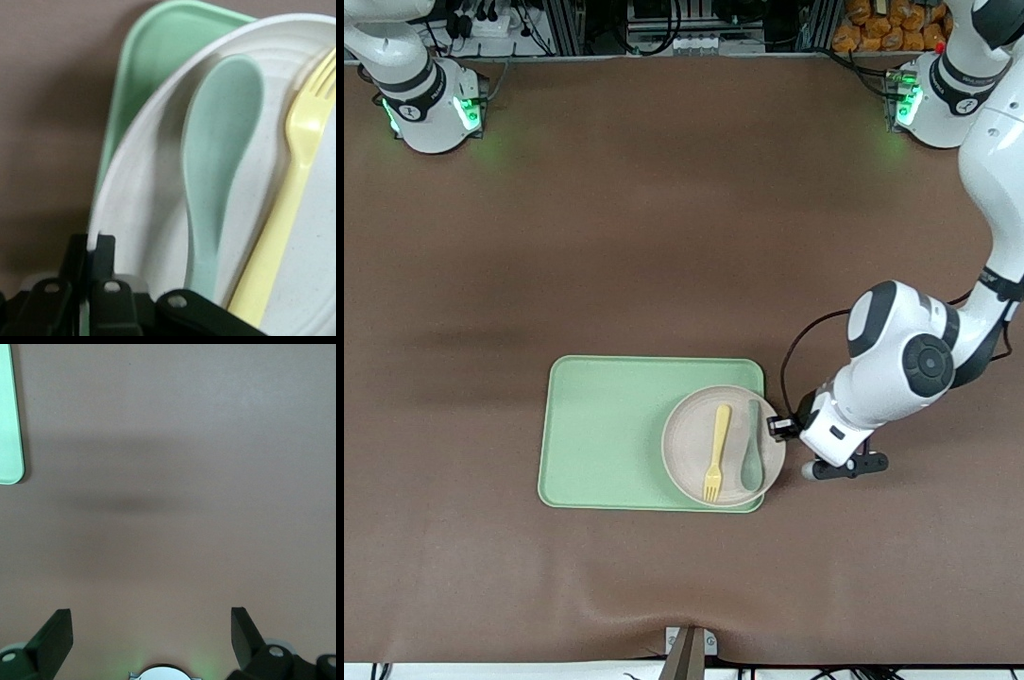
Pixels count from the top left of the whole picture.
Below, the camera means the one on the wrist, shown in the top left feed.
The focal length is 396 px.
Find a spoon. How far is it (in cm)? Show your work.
Position in the image: (219, 141)
Opposite edges: (188, 255), (239, 56)
Size in pixels = √((239 - 188)² + (255 - 56)²) = 205 px
Physical size ≈ 9.9 cm
Distance = focal length × physical size / size in pixels = 396 × 9.9 / 205 = 19.1 cm
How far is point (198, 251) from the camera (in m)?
0.191
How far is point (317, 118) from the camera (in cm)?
21.5
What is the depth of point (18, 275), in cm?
20.4
